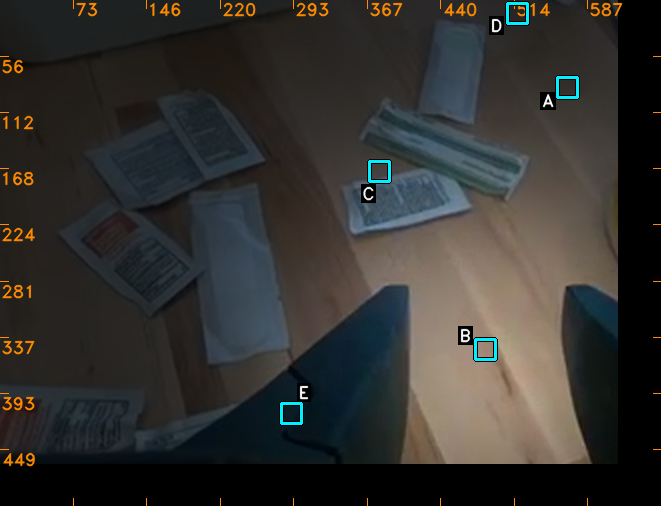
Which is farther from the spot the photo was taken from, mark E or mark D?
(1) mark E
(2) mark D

2

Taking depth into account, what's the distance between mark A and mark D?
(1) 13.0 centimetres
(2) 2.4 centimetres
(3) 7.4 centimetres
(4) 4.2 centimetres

3

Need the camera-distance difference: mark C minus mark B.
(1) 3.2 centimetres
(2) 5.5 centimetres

2

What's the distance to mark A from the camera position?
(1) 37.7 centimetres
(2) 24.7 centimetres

1

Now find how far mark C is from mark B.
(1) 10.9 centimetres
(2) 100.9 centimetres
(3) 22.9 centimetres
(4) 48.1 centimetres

1

